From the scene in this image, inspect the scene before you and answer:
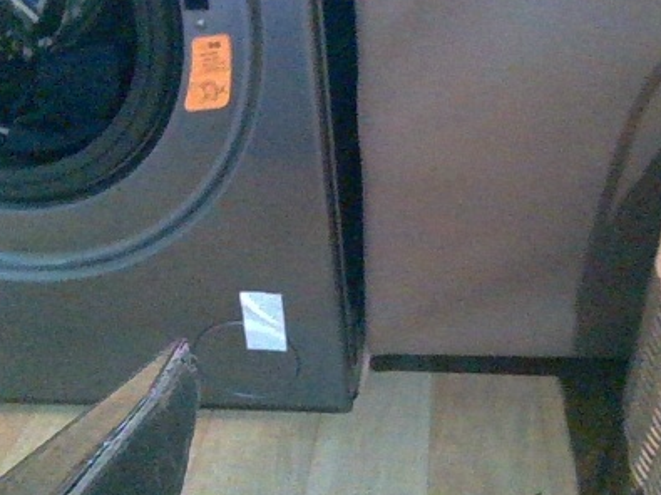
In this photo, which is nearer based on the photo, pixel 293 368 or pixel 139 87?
pixel 139 87

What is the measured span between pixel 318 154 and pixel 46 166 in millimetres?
267

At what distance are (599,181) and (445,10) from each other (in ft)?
0.62

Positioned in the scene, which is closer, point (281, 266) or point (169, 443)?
point (169, 443)

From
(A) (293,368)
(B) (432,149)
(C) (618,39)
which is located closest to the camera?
(C) (618,39)

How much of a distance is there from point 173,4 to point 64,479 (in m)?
0.49

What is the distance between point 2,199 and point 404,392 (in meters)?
0.46

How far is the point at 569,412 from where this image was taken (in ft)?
2.35

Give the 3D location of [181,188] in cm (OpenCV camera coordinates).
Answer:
(-12.9, -5.3, 59.6)

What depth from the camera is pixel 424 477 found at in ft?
2.23

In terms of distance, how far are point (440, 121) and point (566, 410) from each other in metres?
0.38

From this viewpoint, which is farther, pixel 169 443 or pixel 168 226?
pixel 168 226

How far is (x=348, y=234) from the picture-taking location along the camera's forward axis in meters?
0.65

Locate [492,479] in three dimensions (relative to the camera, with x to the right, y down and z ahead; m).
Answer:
(0.163, 0.231, 0.668)

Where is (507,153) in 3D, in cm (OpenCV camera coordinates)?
(14.6, -7.8, 53.4)

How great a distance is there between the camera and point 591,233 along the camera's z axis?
56.8 centimetres

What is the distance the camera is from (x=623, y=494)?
1.797 feet

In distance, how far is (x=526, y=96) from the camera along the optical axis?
49.9cm

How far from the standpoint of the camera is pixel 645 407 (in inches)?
18.69

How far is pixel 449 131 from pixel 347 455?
0.36m

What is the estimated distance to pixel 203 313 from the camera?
665 mm

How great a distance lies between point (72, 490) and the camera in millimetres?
75

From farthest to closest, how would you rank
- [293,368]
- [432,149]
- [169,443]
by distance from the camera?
[293,368] → [432,149] → [169,443]
